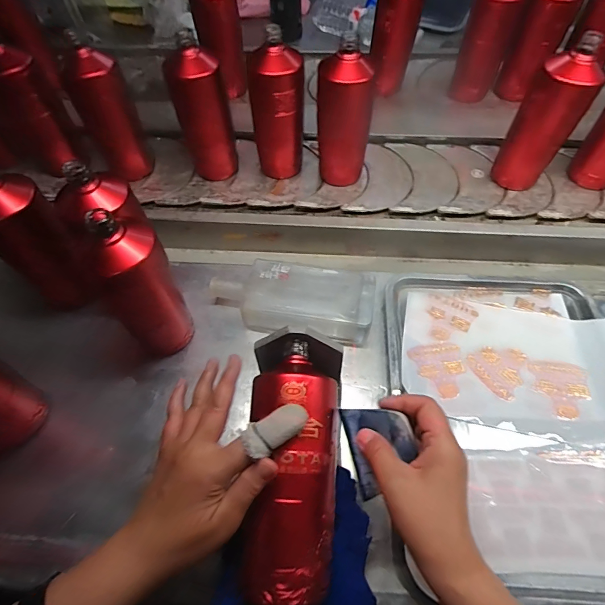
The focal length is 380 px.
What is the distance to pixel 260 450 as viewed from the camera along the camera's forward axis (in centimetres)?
30.1

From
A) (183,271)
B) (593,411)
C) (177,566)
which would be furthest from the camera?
(183,271)

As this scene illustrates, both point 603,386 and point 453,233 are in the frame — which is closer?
point 603,386

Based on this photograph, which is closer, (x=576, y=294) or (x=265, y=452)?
(x=265, y=452)

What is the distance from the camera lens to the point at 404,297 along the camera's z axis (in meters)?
0.547

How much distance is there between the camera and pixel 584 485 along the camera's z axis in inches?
16.22

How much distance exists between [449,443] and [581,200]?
541mm

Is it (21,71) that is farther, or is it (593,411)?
(21,71)

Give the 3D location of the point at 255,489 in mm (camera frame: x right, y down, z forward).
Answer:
(-37, 147, 301)

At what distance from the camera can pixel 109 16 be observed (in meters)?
1.100

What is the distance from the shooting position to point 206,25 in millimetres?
713

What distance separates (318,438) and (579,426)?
33.0 centimetres

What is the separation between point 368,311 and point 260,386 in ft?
0.647

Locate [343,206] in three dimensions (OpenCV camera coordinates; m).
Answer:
(0.066, -0.154, 0.620)

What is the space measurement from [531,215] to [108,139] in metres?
0.694

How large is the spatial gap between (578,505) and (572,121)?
0.497 meters

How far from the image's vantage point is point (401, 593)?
1.198ft

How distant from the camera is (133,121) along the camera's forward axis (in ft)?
2.105

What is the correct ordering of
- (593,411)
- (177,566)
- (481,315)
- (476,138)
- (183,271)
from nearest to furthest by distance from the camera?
1. (177,566)
2. (593,411)
3. (481,315)
4. (183,271)
5. (476,138)

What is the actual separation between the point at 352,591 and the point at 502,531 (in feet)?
0.563

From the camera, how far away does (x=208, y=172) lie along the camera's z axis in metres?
0.658

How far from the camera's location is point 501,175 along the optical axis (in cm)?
63.3

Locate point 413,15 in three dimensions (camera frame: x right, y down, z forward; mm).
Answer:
(199, -515, 690)
